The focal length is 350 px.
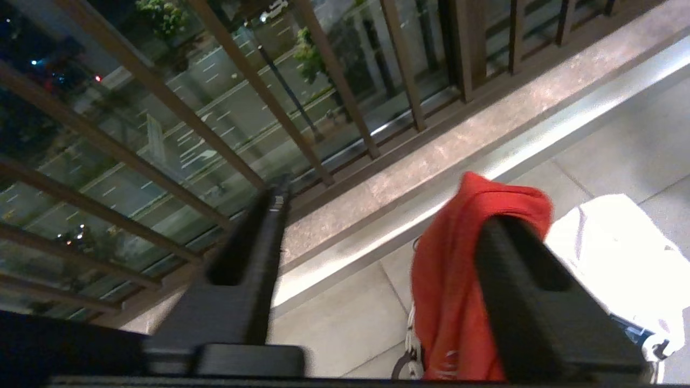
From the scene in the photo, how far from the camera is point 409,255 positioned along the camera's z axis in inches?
41.41
